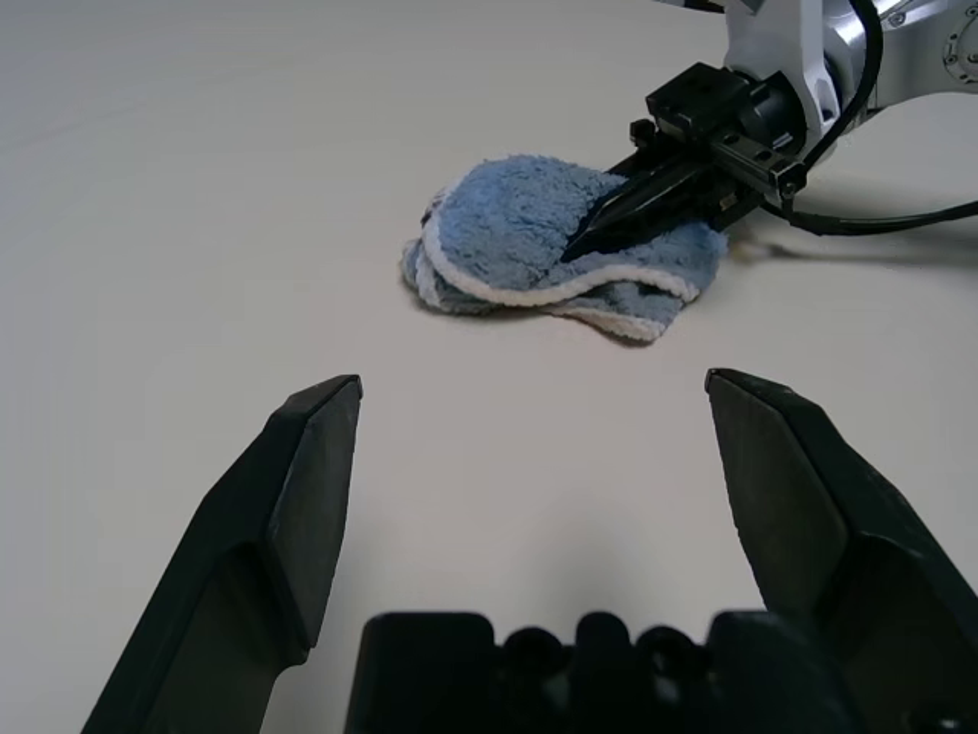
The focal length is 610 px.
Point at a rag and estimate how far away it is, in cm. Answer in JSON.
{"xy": [497, 230], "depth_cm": 27.7}
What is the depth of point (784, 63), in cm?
27.7
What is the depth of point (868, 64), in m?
0.274
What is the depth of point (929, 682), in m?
0.069
